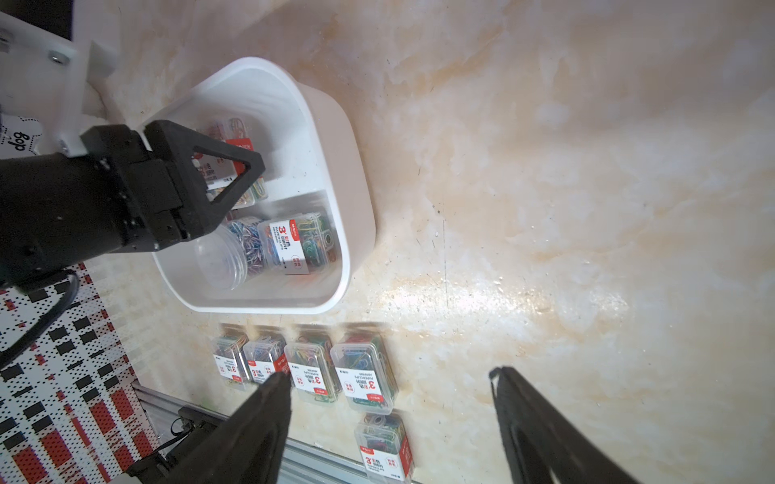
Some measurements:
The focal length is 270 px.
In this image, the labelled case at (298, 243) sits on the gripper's left.
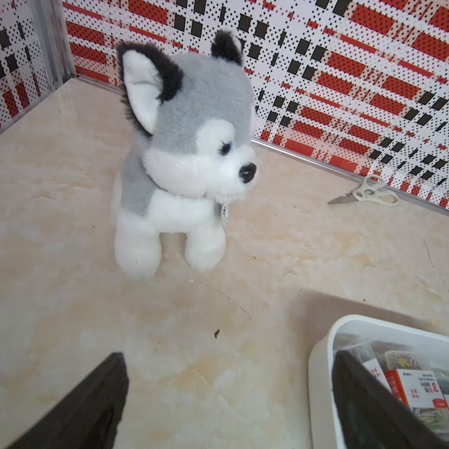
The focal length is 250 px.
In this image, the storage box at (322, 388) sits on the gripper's right.
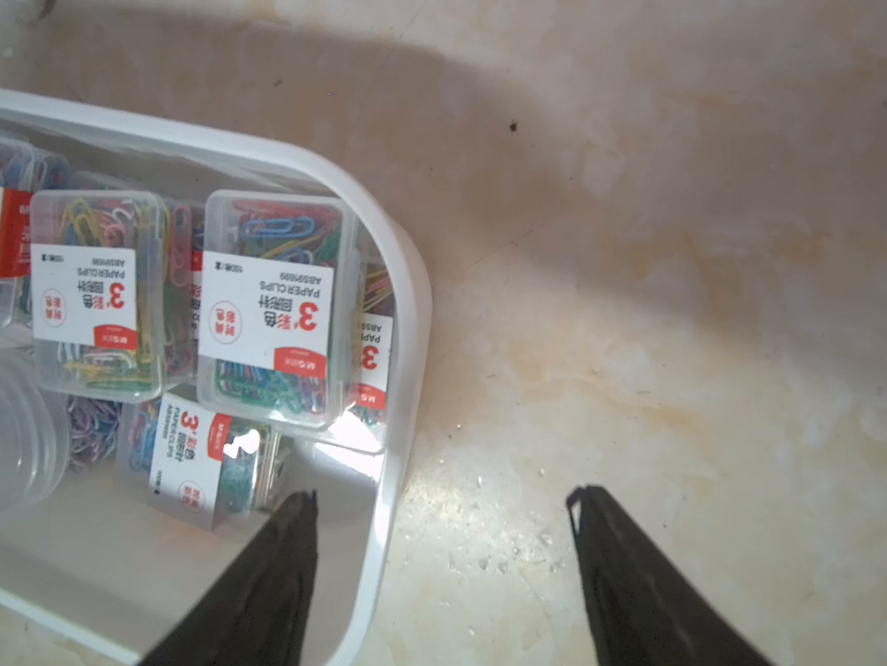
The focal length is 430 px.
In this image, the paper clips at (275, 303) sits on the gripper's left.
